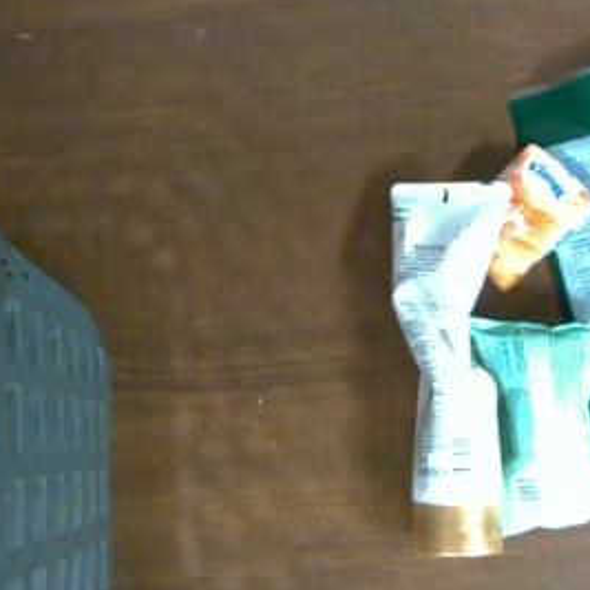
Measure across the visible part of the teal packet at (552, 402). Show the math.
Physical span: about 10.5 cm
Opposite edges: (541, 326), (572, 525)
Span in the image = sqrt((572 - 541)^2 + (525 - 326)^2) = 201 px
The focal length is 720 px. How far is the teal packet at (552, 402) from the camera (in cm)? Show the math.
Depth = focal length * physical span / span in the image = 720 * 10.5 / 201 = 37.6 cm
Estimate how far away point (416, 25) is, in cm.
48.2
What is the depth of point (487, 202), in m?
0.40
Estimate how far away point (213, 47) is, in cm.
49.2
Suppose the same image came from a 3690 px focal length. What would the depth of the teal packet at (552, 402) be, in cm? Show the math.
Depth = focal length * physical span / span in the image = 3690 * 10.5 / 201 = 192.8 cm
